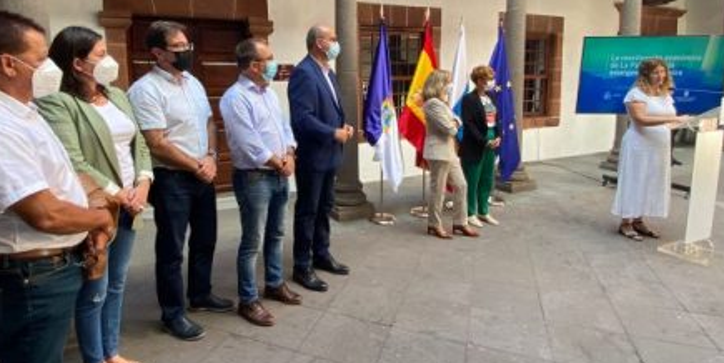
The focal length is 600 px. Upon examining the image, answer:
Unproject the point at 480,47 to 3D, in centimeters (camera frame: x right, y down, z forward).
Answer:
(172, -196, 901)

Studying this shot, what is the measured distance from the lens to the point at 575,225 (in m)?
5.84

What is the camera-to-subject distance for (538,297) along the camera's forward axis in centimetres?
395

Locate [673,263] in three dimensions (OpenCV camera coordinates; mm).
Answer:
(2341, 625, 4697)

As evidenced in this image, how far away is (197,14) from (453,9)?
393 cm

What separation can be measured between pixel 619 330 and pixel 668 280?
1105 mm

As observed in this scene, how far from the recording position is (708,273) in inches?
177

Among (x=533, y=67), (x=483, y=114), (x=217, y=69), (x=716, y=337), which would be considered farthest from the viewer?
(x=533, y=67)

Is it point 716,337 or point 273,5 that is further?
point 273,5

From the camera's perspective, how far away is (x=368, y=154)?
7.97 m

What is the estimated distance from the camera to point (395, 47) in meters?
8.27

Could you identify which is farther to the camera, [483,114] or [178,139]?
[483,114]

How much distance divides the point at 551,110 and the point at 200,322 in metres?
8.05

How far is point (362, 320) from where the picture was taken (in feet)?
11.4

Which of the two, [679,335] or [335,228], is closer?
[679,335]

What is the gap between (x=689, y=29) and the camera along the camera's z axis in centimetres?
1182

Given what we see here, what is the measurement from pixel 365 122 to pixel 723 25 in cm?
923

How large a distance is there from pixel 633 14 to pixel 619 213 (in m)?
4.47

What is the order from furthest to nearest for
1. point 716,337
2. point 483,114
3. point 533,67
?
1. point 533,67
2. point 483,114
3. point 716,337

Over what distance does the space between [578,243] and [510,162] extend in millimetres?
1902

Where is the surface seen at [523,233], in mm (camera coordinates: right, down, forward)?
(1442, 473, 5507)

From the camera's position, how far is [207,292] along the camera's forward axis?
350cm

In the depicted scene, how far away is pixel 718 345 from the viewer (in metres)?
3.30
